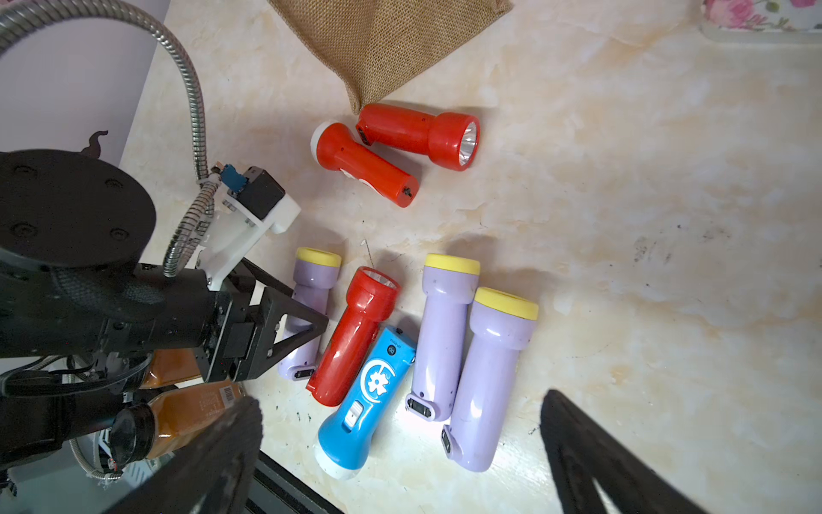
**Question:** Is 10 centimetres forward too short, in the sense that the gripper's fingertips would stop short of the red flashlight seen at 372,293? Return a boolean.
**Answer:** True

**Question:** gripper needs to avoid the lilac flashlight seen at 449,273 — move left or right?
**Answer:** Left

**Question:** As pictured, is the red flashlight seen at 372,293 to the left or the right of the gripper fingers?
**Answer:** Left

